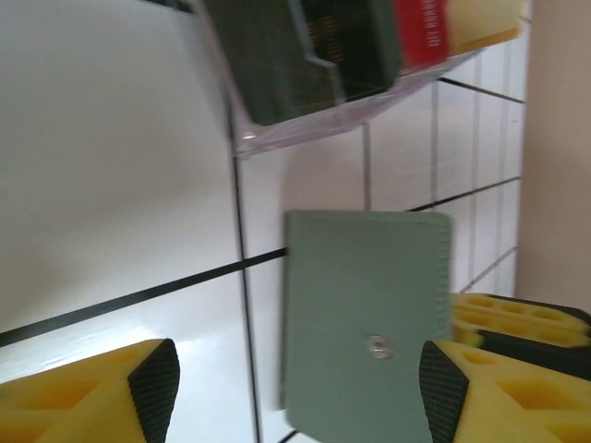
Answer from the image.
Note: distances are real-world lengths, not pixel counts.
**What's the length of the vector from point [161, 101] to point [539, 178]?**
22.8 in

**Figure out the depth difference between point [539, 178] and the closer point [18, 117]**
17.2 in

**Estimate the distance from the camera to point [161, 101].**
5.0 in

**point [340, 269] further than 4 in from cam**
Yes

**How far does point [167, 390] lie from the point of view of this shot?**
3.5 in

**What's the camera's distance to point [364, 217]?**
5.9 in

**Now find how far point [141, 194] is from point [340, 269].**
3.3 in

